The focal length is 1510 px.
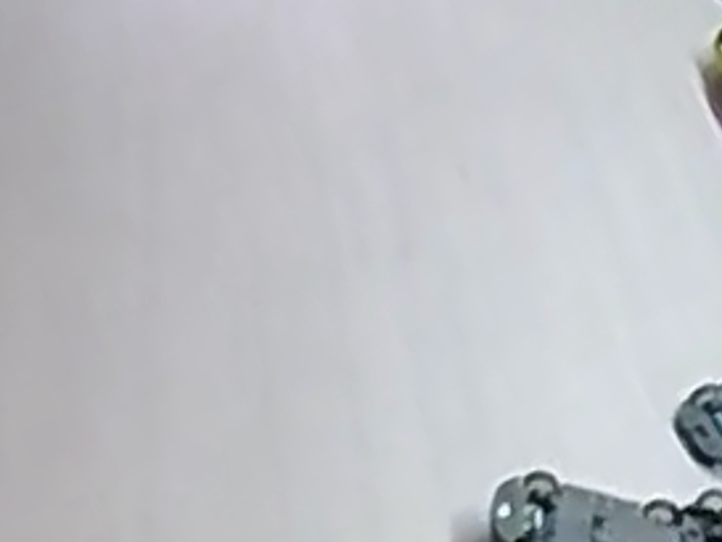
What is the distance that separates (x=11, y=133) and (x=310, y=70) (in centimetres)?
12.1

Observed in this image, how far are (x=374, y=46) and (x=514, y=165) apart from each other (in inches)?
3.17

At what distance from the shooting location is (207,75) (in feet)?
1.853

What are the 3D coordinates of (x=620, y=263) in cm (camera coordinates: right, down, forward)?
(9.4, -0.3, 54.9)

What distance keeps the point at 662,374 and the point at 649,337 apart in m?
0.016

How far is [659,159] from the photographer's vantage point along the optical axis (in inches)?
23.70

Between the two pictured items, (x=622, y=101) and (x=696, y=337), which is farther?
(x=622, y=101)

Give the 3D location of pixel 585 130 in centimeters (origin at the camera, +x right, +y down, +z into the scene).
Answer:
(8.9, -5.6, 60.4)

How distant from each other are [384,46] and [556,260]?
12.6cm

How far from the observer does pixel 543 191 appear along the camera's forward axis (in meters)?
0.564

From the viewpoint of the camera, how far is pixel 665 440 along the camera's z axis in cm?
49.4

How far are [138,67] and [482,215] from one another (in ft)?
0.454

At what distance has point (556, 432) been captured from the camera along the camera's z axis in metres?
0.482

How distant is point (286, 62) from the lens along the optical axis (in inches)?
22.96

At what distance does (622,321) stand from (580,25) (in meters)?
0.172

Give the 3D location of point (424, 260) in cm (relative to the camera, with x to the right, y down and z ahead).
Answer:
(2.2, -0.4, 52.2)

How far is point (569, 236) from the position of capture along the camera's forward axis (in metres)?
0.551

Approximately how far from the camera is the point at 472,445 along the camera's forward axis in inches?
18.39

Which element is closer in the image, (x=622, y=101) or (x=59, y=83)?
(x=59, y=83)

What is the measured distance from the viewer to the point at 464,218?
1.772 ft
